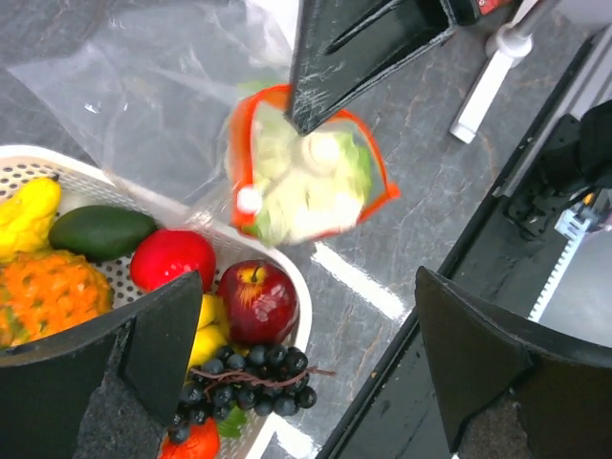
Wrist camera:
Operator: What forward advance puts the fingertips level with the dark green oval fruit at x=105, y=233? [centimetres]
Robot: about 15.1 centimetres
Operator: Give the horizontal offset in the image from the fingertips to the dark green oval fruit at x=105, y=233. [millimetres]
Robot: left 200 millimetres
